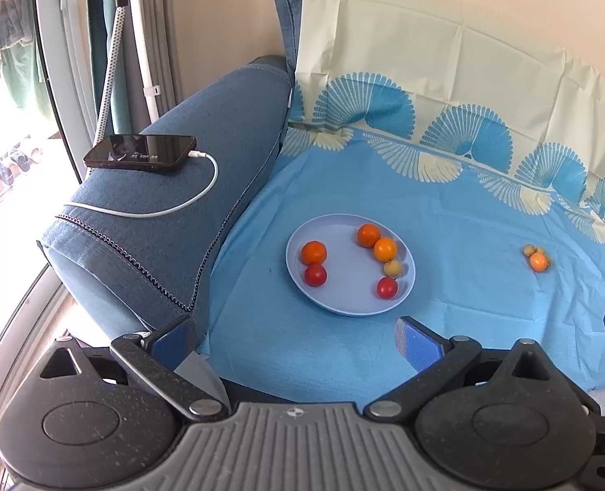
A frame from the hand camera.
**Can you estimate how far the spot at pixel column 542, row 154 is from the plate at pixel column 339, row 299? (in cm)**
72.5 centimeters

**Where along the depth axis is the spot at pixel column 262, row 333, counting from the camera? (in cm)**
37.9 centimeters

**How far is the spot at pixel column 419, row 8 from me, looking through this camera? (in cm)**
51.8 centimeters

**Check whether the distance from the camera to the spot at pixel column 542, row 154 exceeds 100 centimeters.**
no

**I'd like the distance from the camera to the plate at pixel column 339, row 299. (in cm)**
41.7 centimeters

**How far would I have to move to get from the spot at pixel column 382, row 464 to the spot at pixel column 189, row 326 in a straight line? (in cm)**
10.5 centimeters

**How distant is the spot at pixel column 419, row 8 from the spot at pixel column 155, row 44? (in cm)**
77.0 centimeters

